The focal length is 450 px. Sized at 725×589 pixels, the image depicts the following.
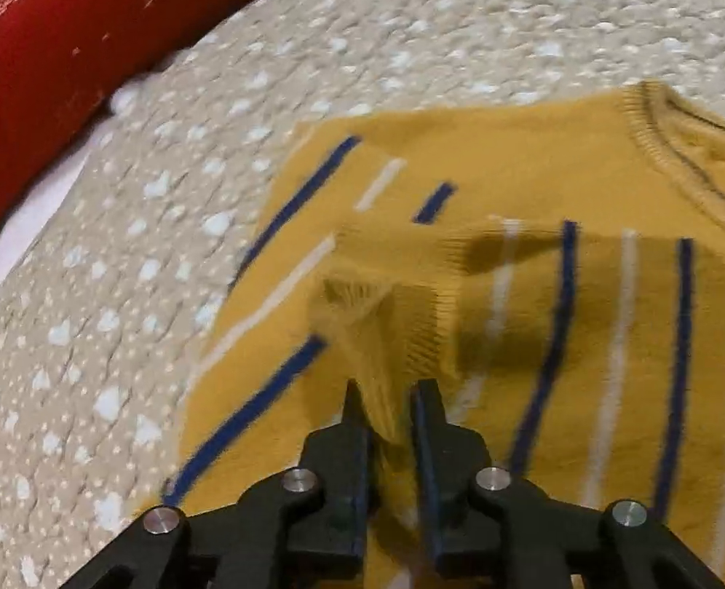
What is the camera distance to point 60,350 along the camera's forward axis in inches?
7.14

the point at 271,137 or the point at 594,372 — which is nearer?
the point at 594,372

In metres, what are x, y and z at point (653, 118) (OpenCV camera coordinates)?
(0.134, -0.081, 0.163)

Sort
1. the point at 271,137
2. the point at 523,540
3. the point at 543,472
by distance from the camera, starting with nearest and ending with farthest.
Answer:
the point at 523,540
the point at 543,472
the point at 271,137

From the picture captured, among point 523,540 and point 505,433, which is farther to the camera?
point 505,433

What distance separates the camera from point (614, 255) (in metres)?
0.12

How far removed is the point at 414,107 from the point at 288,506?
0.20 meters

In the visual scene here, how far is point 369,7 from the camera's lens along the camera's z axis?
27.6 cm

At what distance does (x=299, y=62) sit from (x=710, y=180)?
24.3 cm

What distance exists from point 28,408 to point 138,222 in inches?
4.43

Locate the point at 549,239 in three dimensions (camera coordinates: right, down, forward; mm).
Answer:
(56, -16, 125)

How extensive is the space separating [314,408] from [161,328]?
91 millimetres

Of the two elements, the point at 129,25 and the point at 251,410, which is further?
the point at 129,25

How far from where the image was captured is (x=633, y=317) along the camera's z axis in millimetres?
115

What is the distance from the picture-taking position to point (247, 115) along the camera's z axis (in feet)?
0.78

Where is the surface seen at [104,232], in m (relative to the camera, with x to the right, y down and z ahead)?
(-0.141, -0.032, 0.213)

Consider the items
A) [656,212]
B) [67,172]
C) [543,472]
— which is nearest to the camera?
[543,472]

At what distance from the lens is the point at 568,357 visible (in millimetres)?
118

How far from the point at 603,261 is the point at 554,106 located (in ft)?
0.31

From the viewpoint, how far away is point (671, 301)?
0.11 metres

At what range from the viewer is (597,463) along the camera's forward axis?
10.3cm

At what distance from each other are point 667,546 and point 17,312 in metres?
0.29

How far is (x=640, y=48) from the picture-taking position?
211 millimetres
